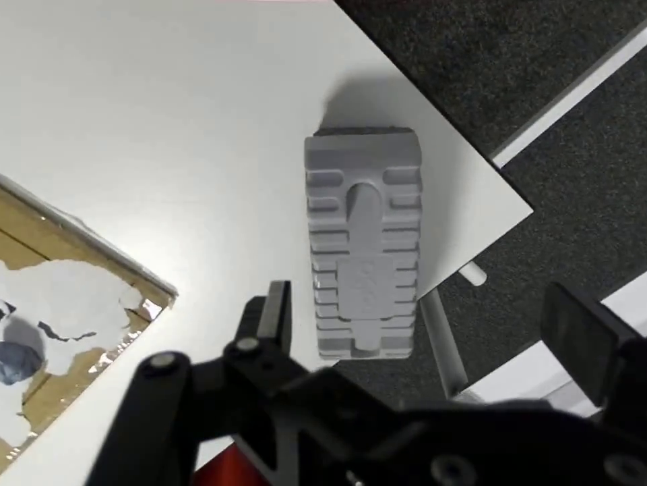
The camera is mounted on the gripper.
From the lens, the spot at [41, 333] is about 318 mm away.
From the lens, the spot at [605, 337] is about 122 mm away.
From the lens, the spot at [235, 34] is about 228 mm away.
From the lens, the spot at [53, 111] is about 248 mm away.
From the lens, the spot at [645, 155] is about 985 mm away.
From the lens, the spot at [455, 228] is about 278 mm away.
